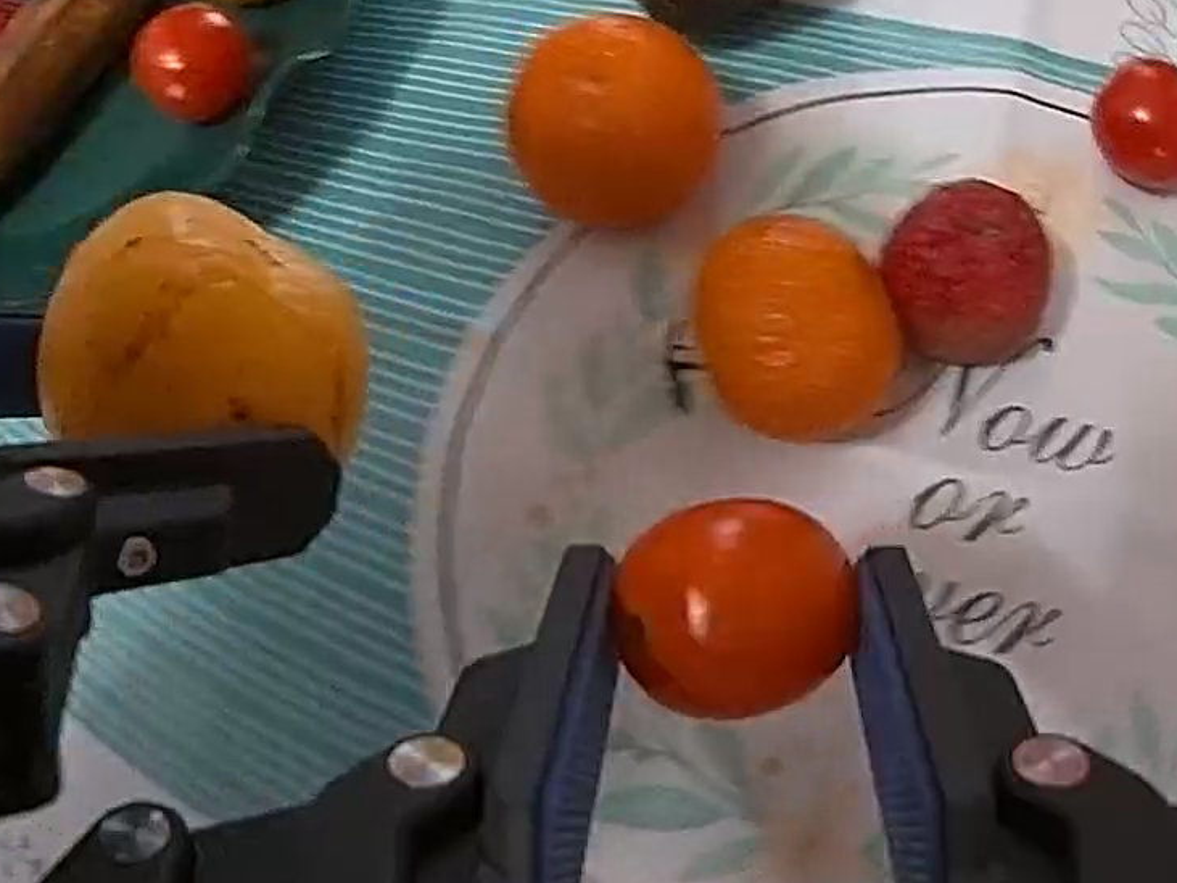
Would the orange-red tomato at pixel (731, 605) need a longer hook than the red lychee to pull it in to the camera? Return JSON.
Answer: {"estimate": "no"}
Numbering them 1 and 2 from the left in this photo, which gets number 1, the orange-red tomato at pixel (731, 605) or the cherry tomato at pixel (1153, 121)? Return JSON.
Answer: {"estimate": "the orange-red tomato"}
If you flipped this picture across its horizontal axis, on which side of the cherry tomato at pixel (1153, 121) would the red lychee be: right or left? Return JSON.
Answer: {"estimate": "left"}
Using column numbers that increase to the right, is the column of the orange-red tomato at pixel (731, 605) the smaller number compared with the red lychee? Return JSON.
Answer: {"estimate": "yes"}
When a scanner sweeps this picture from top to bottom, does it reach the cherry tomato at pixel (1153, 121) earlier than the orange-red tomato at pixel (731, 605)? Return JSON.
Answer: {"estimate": "yes"}
